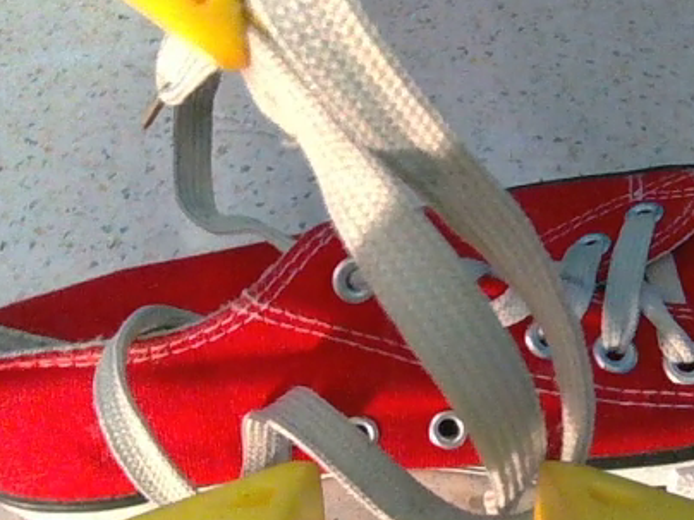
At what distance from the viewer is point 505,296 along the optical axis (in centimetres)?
14.3

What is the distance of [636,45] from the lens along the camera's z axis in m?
0.253

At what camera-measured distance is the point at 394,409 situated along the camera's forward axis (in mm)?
144

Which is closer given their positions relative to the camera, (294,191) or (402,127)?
(402,127)

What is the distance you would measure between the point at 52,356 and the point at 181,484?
42 mm

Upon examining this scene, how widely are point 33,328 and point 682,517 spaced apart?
139 mm

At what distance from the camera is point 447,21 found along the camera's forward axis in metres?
0.279

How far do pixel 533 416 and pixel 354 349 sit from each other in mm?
59

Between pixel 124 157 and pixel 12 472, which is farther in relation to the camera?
pixel 124 157

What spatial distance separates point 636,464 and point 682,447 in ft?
0.034

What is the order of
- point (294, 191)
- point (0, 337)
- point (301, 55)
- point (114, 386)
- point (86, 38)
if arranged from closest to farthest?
point (301, 55)
point (114, 386)
point (0, 337)
point (294, 191)
point (86, 38)

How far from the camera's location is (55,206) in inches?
10.01

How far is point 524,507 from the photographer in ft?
0.331

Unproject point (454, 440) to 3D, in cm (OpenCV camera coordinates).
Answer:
(2.3, 3.9, 14.3)

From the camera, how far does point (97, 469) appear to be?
0.499 feet

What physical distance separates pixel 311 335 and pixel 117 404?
0.038 m

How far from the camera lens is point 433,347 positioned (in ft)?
0.267

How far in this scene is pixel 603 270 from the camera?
15.7 cm

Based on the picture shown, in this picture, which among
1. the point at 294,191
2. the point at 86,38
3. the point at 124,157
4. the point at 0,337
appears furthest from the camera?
the point at 86,38

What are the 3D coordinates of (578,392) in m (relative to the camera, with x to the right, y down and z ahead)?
(0.032, 0.019, 0.091)

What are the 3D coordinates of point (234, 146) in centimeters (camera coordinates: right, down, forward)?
(-4.2, -4.3, 25.7)

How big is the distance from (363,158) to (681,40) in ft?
0.751

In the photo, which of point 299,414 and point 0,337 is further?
point 0,337
